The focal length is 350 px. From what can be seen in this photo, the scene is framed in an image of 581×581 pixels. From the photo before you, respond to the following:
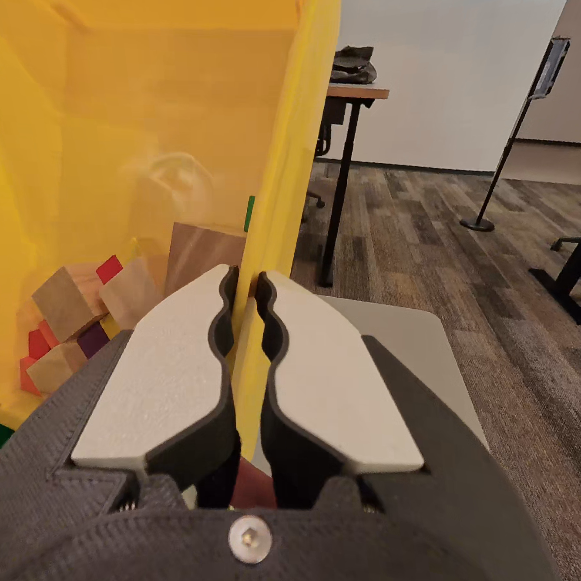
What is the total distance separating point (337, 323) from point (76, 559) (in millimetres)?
75

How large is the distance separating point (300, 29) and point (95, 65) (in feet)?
0.565

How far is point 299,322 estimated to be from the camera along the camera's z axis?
9.8 cm

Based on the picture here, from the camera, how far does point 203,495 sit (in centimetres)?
21.9

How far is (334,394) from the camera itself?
0.078 m

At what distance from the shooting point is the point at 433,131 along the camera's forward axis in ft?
13.745

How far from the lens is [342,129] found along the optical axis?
4.158 meters

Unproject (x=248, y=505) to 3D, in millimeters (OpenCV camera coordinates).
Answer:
(-20, 102, 161)

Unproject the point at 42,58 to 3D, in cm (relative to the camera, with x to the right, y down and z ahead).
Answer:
(-15.5, -14.4, 20.6)

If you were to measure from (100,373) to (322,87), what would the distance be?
14.6cm

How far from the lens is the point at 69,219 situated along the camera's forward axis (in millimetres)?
228

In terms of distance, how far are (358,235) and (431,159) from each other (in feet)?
7.648

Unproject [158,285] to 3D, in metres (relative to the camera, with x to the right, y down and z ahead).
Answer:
(-0.075, -0.003, 0.190)

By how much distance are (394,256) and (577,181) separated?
3.548 metres

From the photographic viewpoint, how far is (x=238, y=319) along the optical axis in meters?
0.126

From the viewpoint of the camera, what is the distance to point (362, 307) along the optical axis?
0.605 m

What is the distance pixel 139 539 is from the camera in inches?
1.81
